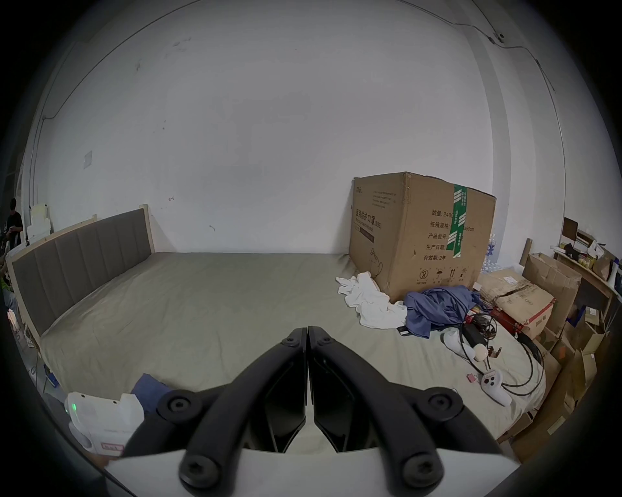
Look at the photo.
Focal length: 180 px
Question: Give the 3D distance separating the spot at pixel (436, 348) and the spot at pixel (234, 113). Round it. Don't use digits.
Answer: sixty inches

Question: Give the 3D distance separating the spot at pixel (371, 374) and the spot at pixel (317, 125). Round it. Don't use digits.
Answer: forty-seven inches

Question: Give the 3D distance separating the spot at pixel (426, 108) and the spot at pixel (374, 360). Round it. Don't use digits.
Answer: sixty-one inches

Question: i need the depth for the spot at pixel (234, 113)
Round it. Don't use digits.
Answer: thirty-five inches

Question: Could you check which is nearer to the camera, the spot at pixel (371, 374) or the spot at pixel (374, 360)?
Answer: the spot at pixel (371, 374)

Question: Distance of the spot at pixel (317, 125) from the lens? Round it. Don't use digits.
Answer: thirty-eight inches

